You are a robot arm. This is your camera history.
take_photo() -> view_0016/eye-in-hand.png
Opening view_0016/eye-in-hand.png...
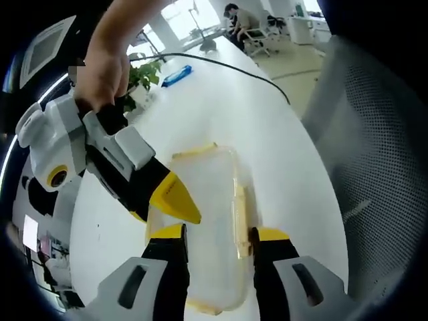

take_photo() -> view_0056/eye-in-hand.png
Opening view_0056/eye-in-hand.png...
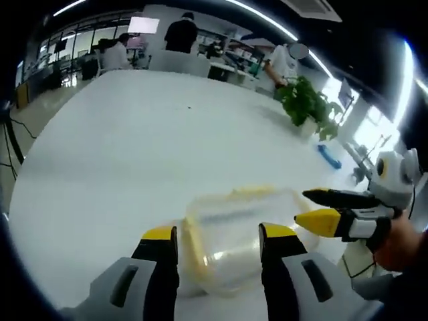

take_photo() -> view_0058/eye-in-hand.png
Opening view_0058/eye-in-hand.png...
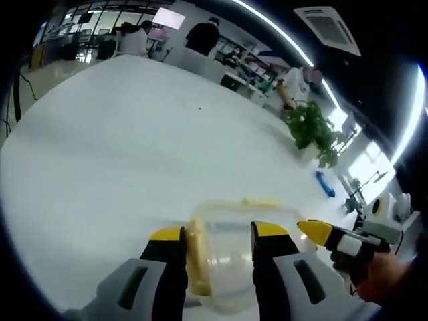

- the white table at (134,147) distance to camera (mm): 203
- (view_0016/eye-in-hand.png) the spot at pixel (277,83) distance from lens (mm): 1511
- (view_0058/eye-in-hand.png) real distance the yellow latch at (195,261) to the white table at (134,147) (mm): 194
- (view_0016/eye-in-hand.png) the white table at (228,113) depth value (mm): 307
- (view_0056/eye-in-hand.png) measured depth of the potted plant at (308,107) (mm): 534
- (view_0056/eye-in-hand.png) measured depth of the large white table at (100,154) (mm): 203
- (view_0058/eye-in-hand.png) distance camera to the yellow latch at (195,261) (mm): 85
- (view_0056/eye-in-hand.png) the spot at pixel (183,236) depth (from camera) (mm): 168
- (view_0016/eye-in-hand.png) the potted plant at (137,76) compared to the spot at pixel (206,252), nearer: spot at pixel (206,252)
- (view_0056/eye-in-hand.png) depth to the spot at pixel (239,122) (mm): 483
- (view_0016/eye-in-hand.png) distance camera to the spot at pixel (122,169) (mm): 86
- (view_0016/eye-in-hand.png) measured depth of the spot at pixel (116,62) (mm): 88
